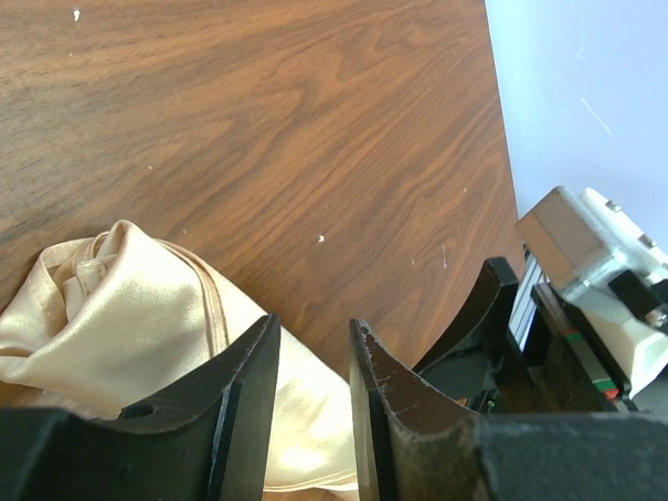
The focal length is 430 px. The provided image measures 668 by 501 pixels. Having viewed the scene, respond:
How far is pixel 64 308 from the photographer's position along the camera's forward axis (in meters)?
0.153

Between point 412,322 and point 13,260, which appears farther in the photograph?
point 412,322

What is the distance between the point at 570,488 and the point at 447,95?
16.80 inches

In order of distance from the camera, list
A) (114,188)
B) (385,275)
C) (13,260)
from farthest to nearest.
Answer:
(385,275) → (114,188) → (13,260)

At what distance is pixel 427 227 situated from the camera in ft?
1.275

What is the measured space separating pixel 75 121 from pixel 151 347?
0.301 ft

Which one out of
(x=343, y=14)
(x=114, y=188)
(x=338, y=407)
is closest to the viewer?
(x=114, y=188)

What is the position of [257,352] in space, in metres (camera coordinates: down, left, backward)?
(0.025, 0.019, -0.106)

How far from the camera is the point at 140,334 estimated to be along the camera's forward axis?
142 mm

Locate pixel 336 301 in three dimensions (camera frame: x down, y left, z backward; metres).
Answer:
(0.035, -0.001, -0.291)

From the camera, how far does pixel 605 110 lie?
516mm

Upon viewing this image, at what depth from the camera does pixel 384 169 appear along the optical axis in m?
0.331

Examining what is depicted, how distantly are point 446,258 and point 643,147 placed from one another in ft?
1.027

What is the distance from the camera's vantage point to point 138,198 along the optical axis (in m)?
0.184

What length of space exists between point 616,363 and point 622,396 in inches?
0.61

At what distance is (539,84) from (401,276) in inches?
14.16

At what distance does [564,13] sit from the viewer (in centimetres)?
48.7

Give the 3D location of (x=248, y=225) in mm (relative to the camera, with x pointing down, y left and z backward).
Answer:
(-13, 45, -231)

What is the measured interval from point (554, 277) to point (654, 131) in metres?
0.493

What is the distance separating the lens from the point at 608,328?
157mm

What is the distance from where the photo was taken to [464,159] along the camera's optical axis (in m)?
0.445

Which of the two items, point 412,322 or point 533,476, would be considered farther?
point 412,322
